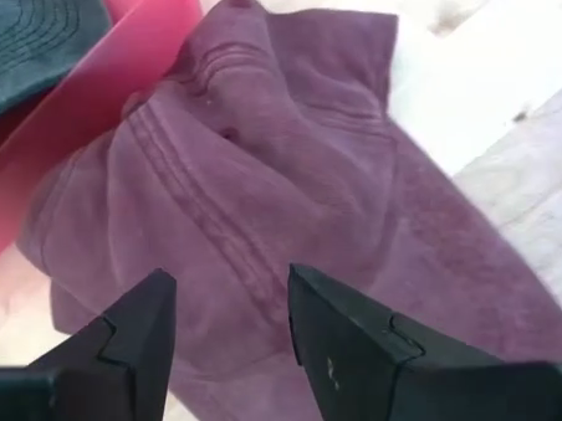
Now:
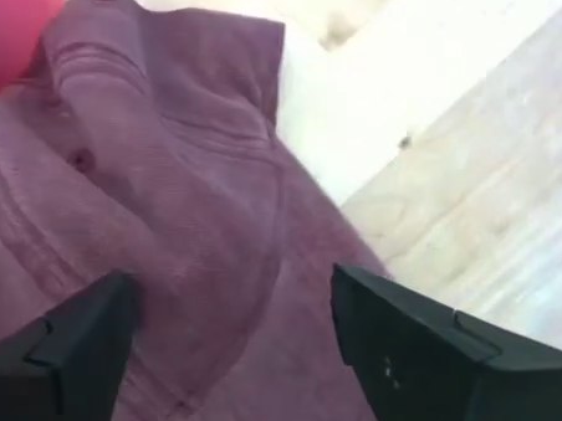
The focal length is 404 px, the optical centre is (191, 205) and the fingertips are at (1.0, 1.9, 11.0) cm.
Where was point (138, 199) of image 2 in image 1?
[281, 161]
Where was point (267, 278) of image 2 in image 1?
[389, 230]
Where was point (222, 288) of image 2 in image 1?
[353, 233]
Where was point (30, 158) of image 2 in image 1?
[193, 132]
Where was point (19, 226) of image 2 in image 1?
[185, 184]
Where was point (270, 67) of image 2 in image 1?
[384, 55]
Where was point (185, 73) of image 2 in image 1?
[309, 64]
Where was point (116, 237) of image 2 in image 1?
[264, 190]
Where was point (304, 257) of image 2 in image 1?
[418, 216]
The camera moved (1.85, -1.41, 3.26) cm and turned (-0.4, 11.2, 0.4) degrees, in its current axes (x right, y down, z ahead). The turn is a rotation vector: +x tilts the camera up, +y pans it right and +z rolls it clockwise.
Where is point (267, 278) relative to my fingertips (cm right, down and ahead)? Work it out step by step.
Same point in image 1: (389, 230)
Lens distortion: small
Corrected for the turn = (389, 230) rotated by (0.4, -11.2, -0.4) degrees = (299, 224)
Shift in y = 224 - 278 = -54 px
Pixels from centre = 224 - 205 = 19 px
Depth = (focal length · move down - pixels from centre · move ahead) / shift = (404 · (-1.41) - 19 · 3.26) / (-54) = (-569.64 - 61.94) / (-54) = -631.58 / (-54) = 11.7 cm
Right of the camera = (x - centre x) · depth / focal length = (267 - 191) · 11.7 / 404 = 2.2 cm
Down from the camera = (y - centre y) · depth / focal length = (278 - 205) · 11.7 / 404 = 2.1 cm
Offset = (right, down, depth) - fingertips = (2.2, 2.1, 11.7) - (1.0, 1.9, 11.0) = (1.2, 0.2, 0.7) cm
Between the fingers? maybe
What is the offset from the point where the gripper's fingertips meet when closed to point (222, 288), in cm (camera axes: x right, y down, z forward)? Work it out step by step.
Same point in image 1: (353, 233)
Lens distortion: small
Corrected for the turn = (353, 233) rotated by (0.4, -11.2, -0.4) degrees = (267, 228)
Shift in y = 228 - 288 = -60 px
Pixels from centre = 228 - 205 = 23 px
Depth = (focal length · move down - pixels from centre · move ahead) / shift = (404 · (-1.41) - 23 · 3.26) / (-60) = (-569.64 - 74.98) / (-60) = -644.62 / (-60) = 10.7 cm
Right of the camera = (x - centre x) · depth / focal length = (222 - 191) · 10.7 / 404 = 0.8 cm
Down from the camera = (y - centre y) · depth / focal length = (288 - 205) · 10.7 / 404 = 2.2 cm
Offset = (right, down, depth) - fingertips = (0.8, 2.2, 10.7) - (1.0, 1.9, 11.0) = (-0.2, 0.3, -0.3) cm
Between the fingers? yes
